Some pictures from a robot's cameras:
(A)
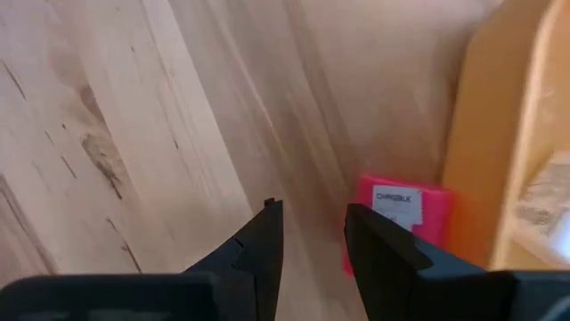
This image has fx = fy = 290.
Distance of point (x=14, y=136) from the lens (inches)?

4.6

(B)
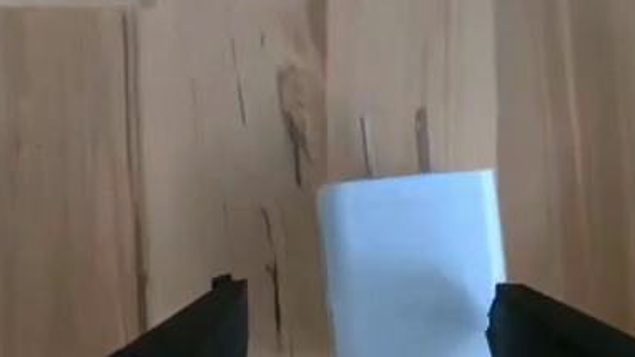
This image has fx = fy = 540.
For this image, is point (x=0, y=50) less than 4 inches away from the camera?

no

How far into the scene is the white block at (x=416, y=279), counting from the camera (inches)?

4.2

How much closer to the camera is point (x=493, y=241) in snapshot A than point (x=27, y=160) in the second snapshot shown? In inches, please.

1.8

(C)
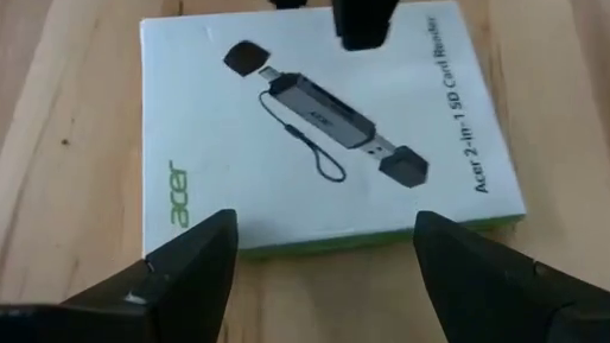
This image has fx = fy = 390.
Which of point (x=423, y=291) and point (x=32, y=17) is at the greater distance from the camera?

point (x=32, y=17)

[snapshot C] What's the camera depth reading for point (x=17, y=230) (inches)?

4.8

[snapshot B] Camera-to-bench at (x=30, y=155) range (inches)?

5.3

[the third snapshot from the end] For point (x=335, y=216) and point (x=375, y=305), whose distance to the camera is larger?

point (x=335, y=216)

